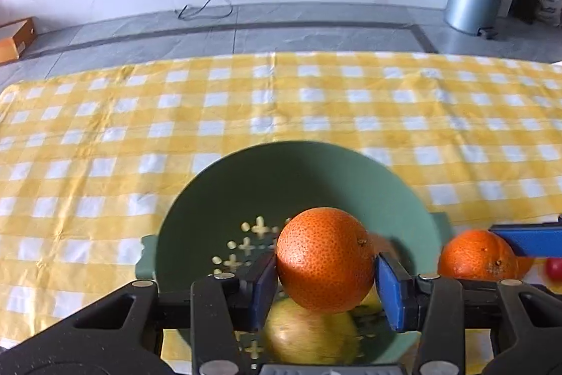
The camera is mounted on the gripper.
Work out which of the orange located at 324,252 and the red tomato is closer to the camera. Reply in plain English.
Between the orange located at 324,252 and the red tomato, the one that comes first in depth is the orange.

Not the length, the width: how wide is the orange located at 324,252, in centimetres? Reply in plain English.
To grasp the orange located at 324,252, the gripper must open about 3.9 cm.

If I drew a straight line from the red tomato located at 559,270 to the green colander located at 226,218, how long would it be, in centimetres? Reply in plain English.
Measured in 3D, the distance from the red tomato located at 559,270 to the green colander located at 226,218 is 32.4 cm.

